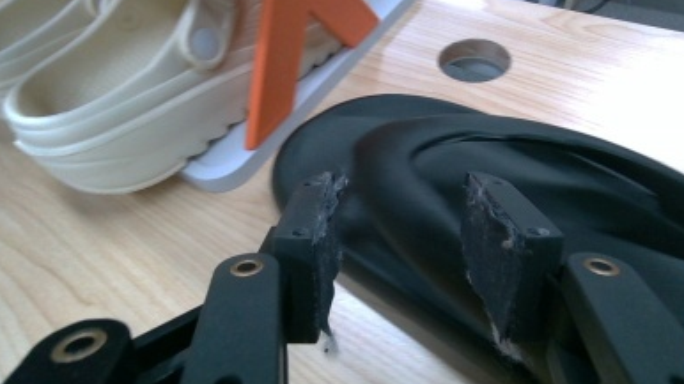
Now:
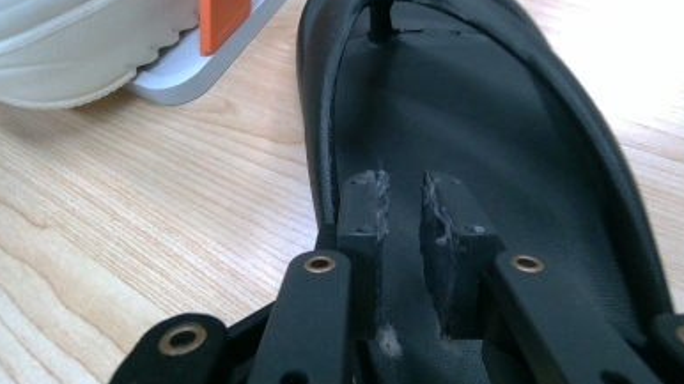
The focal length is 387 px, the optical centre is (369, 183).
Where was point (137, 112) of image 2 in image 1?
[183, 196]
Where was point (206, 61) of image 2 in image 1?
[249, 154]
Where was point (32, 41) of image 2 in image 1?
[105, 142]
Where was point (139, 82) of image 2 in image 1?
[188, 170]
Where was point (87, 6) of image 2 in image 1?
[154, 111]
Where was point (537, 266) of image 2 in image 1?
on the gripper
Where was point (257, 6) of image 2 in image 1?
[299, 104]
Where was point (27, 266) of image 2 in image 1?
hidden
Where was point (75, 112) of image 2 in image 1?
[128, 191]
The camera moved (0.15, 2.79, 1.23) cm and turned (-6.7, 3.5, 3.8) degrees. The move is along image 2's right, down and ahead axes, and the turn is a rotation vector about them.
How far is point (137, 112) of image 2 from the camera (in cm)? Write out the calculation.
Same point in image 1: (183, 196)
Lens distortion: small
Corrected for the turn = (183, 196) rotated by (6.7, -3.5, -3.8) degrees = (153, 164)
Shift in y = 164 - 112 = 52 px
Pixels from centre = 164 - 183 = -19 px
Depth = (focal length * move down - pixels from centre * move ahead) / shift = (387 * 2.79 - (-19) * 1.23) / 52 = (1079.73 - (-23.37)) / 52 = 1103.1 / 52 = 21.2 cm
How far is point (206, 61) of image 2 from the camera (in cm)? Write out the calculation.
Same point in image 1: (249, 154)
Lens distortion: small
Corrected for the turn = (249, 154) rotated by (6.7, -3.5, -3.8) degrees = (217, 116)
Shift in y = 116 - 61 = 55 px
Pixels from centre = 116 - 183 = -67 px
Depth = (focal length * move down - pixels from centre * move ahead) / shift = (387 * 2.79 - (-67) * 1.23) / 55 = (1079.73 - (-82.41)) / 55 = 1162.14 / 55 = 21.1 cm
